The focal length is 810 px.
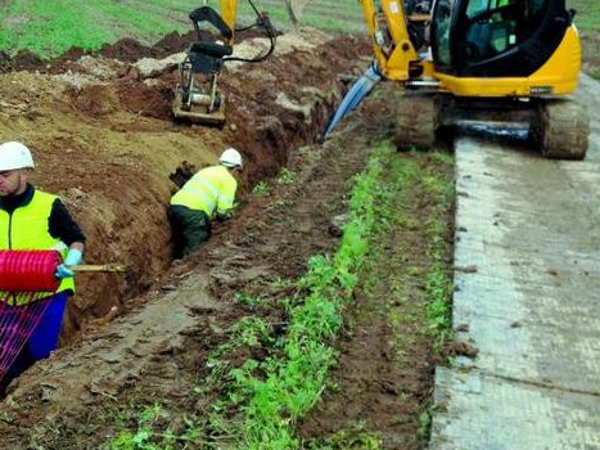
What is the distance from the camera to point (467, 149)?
11.8m

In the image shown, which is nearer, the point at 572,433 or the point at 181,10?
the point at 572,433

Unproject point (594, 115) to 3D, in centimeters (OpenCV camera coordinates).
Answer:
(578, -215, 1569)

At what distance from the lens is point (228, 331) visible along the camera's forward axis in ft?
19.3

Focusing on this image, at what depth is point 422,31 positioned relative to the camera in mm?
12916

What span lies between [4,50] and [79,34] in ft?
15.5

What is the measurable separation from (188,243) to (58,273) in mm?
3453

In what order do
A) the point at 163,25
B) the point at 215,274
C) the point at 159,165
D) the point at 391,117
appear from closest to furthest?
the point at 215,274 → the point at 159,165 → the point at 391,117 → the point at 163,25

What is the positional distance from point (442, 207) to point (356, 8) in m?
34.5

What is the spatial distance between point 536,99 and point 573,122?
860 mm

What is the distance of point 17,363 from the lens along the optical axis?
238 inches

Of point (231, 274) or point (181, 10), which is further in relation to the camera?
point (181, 10)

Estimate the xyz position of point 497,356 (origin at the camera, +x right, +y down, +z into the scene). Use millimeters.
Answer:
(1358, 901, 5605)

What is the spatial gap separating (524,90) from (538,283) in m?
5.30

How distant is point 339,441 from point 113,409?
4.45 feet

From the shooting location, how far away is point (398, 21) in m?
11.9

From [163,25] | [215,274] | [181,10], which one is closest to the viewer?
[215,274]

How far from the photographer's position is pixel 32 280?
554 cm

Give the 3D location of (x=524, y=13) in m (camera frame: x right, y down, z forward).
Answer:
(3.19, -2.99, 11.27)

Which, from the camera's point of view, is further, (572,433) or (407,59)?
(407,59)

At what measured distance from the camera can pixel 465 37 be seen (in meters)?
11.5

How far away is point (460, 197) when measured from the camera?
9.18 metres

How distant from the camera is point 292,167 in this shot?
11507mm
